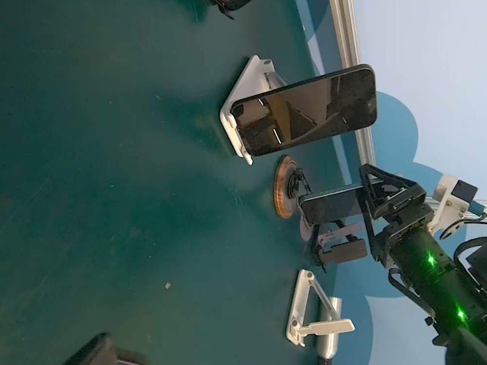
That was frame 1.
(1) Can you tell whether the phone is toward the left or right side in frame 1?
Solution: Right
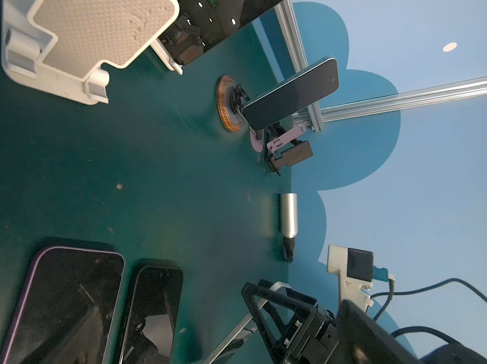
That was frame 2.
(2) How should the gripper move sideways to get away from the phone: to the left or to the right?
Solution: Right
